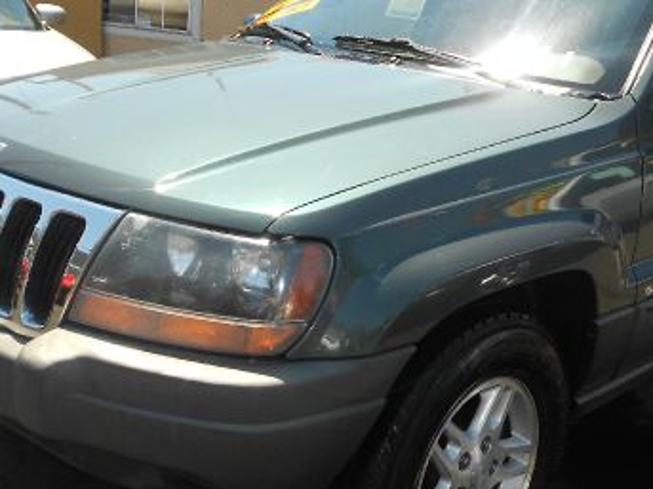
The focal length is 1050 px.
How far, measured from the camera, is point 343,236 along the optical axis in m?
2.19

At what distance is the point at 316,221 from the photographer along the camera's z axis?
2.18m

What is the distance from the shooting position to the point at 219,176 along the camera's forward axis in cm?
232

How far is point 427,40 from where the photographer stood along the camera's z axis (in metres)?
3.28

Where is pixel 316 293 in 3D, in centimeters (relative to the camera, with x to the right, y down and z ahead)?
(-2, 10, 219)

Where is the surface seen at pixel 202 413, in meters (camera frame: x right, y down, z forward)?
(-0.25, 0.34, 2.18)

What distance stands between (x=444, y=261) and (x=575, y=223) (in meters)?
0.50

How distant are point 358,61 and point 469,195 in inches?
36.7

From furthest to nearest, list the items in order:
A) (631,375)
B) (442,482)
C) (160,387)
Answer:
(631,375)
(442,482)
(160,387)

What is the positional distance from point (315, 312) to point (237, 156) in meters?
0.44

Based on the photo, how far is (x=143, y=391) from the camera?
2.20 meters

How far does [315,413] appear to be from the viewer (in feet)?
7.20

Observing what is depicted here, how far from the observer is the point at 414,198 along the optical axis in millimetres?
2318

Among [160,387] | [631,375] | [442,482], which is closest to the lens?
[160,387]

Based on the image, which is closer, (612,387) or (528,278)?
(528,278)

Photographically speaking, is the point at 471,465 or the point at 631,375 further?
the point at 631,375

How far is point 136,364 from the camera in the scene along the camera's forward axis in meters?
2.21

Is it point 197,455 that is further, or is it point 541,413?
point 541,413

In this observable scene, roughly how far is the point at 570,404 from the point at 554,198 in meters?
0.69

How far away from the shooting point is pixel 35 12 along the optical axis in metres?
6.90

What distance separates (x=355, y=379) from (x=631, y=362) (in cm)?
121

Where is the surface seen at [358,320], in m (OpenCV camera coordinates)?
(0.07, 0.16, 2.20)

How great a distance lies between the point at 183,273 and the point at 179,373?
212 mm
